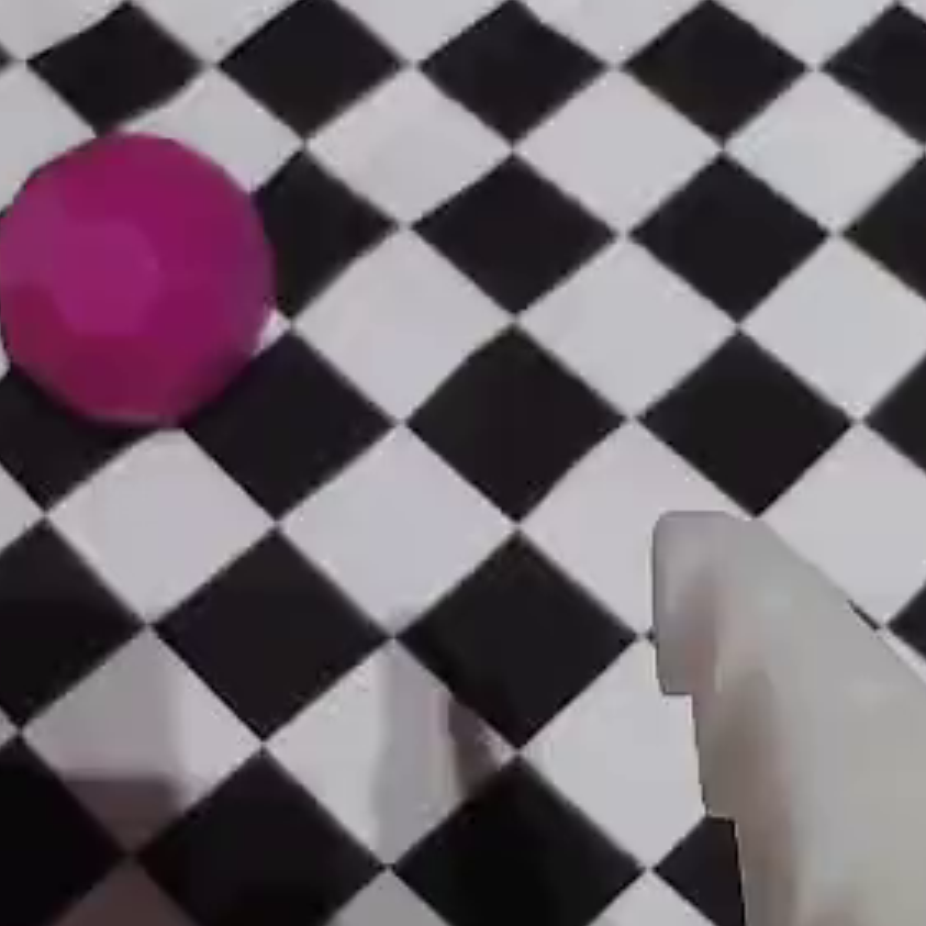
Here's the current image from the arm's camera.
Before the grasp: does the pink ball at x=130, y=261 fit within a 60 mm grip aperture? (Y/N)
Y
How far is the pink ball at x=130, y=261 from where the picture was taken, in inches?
Roughly 7.8 in
